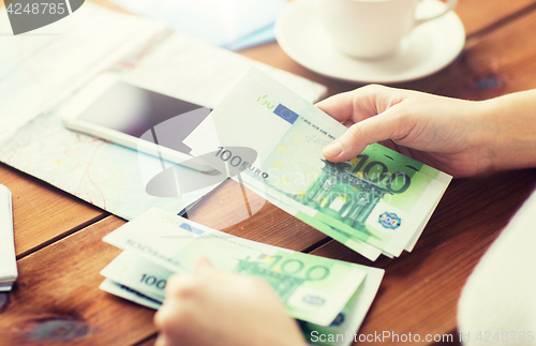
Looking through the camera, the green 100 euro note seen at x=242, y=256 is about 32.3cm away.
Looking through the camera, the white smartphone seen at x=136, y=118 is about 40.3cm away.
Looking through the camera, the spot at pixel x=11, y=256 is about 33.1cm away.
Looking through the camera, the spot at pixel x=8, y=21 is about 50.9cm away.
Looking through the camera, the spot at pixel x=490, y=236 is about 33.7cm away.
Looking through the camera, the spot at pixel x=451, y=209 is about 35.3cm away.
